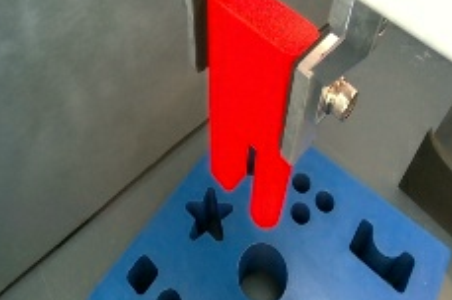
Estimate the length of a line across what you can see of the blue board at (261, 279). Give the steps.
True size: about 29.2 cm
Opposite edges: (103, 279), (441, 279)
Size in the image = 441 - 103 = 338 px
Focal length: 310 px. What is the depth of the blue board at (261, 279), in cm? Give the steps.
Distance = focal length * true size / size in the image = 310 * 29.2 / 338 = 26.8 cm
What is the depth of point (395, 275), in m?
0.294
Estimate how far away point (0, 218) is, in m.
0.310
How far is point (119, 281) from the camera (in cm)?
27.0
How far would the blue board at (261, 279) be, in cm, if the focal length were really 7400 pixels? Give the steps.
Distance = focal length * true size / size in the image = 7400 * 29.2 / 338 = 639.3 cm
